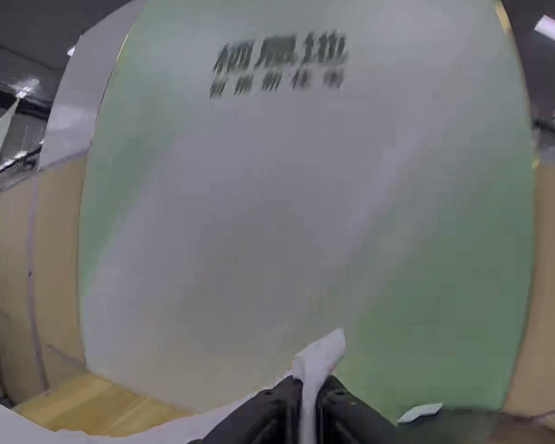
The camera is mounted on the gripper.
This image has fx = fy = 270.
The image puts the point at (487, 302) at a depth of 37.6 centimetres.
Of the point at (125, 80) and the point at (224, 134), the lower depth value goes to the point at (224, 134).
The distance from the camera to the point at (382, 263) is 44.1 centimetres.
